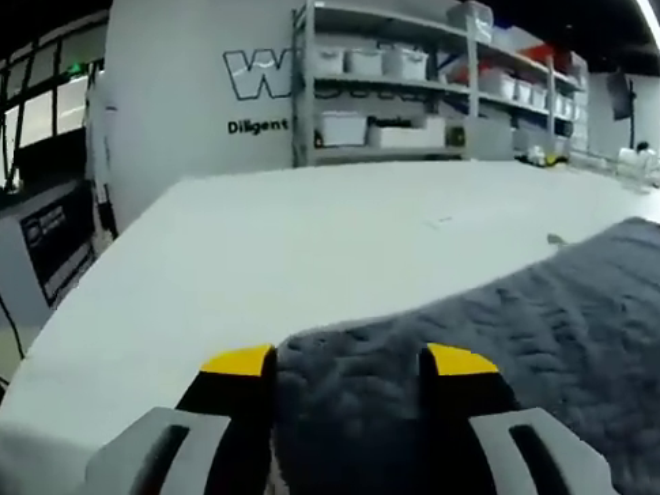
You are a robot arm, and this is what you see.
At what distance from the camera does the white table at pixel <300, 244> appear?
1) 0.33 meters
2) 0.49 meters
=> 1)
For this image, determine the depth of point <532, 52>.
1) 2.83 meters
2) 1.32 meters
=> 1)
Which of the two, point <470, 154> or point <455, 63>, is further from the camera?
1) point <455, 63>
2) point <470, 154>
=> 1)
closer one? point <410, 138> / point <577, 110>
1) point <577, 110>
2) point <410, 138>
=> 2)
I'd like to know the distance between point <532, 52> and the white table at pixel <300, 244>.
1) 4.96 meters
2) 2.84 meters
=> 1)
